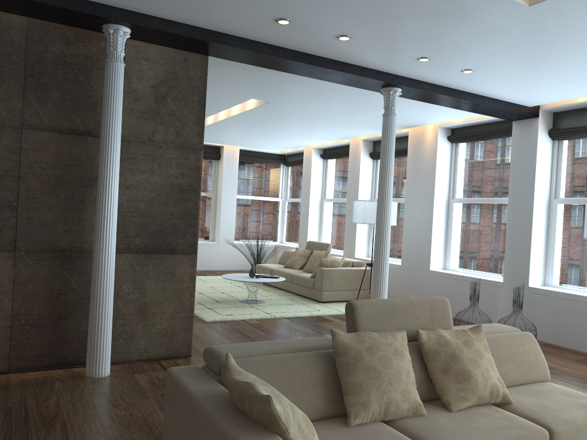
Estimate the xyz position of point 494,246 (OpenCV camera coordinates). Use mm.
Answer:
(2993, 396, 7552)

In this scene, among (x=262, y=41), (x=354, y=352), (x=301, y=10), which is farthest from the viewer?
(x=262, y=41)

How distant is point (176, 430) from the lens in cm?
245

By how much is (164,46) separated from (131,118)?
29.2 inches

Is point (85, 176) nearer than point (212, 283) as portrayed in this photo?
Yes

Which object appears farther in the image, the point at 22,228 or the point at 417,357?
the point at 22,228

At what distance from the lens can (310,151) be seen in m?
11.7

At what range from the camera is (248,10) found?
3956 millimetres

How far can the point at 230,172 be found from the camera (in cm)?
1227

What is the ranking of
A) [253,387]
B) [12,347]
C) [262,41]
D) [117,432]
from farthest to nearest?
[262,41] → [12,347] → [117,432] → [253,387]

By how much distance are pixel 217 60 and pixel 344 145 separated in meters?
5.98

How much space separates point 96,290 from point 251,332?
7.73 ft

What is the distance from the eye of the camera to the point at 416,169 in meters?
8.60

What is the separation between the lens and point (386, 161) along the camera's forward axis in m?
5.62

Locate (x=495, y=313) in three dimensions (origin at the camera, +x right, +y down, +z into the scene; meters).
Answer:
(2.82, 1.30, 7.09)

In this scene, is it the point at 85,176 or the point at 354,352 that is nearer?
the point at 354,352

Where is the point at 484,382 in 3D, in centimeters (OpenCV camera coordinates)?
(109, 93, 292)

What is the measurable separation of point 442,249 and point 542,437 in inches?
230

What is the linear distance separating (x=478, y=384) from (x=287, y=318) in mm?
4318

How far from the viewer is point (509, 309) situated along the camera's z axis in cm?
689

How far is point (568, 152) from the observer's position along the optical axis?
6.66 metres

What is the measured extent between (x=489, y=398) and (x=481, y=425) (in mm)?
341

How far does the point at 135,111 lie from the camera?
179 inches
